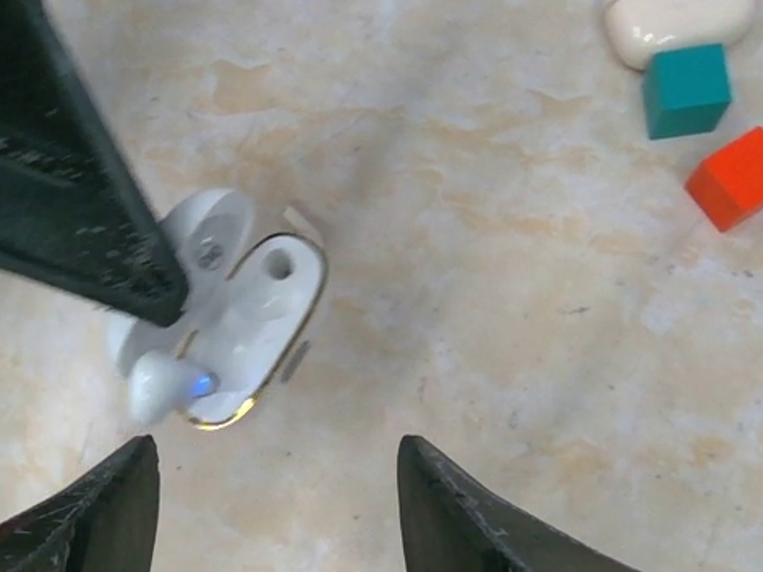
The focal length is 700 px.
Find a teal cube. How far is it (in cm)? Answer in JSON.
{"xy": [684, 78], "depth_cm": 26.8}
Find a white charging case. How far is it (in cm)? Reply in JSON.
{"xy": [676, 2], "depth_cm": 27.7}
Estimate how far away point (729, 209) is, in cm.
26.5
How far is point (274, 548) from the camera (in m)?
0.30
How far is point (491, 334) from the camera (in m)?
0.29
